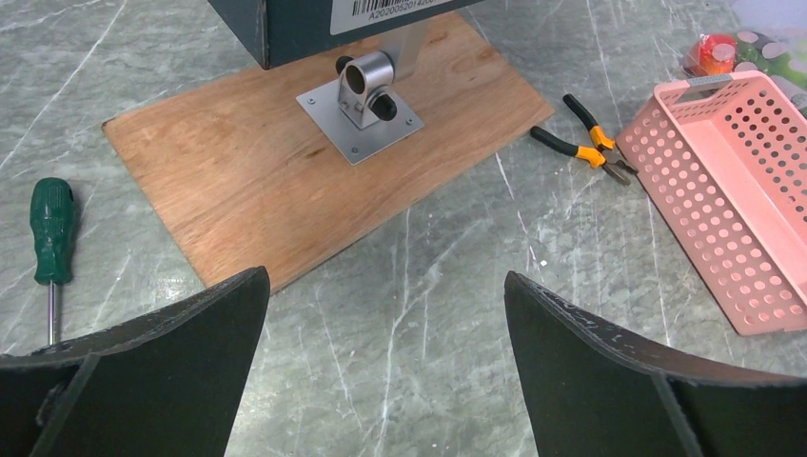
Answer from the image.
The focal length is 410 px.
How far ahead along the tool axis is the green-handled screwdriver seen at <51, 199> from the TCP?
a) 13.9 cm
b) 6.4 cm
a)
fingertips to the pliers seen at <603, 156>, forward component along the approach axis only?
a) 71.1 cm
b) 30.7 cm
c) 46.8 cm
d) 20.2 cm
b)
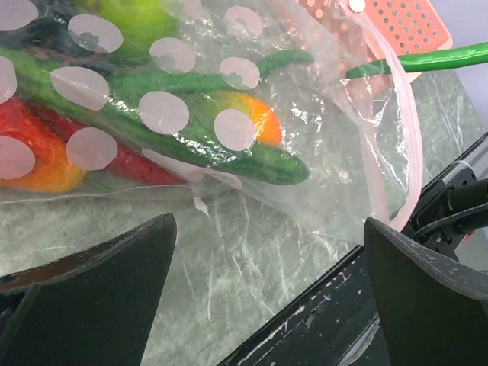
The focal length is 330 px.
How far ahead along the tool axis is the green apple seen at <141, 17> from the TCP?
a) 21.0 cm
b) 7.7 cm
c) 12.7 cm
c)
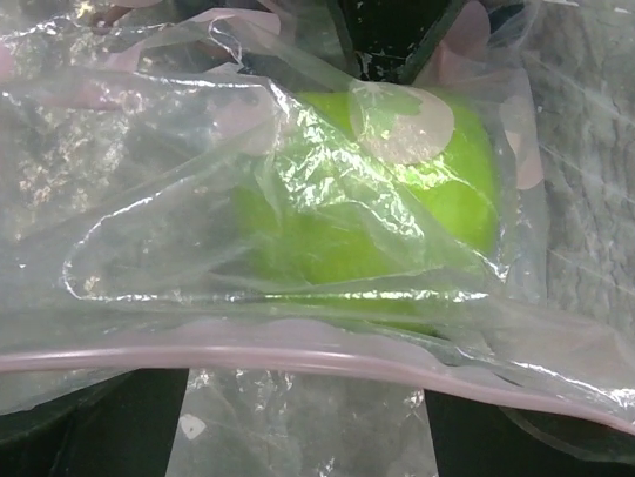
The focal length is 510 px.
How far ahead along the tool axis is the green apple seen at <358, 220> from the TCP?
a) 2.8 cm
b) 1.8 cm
b)
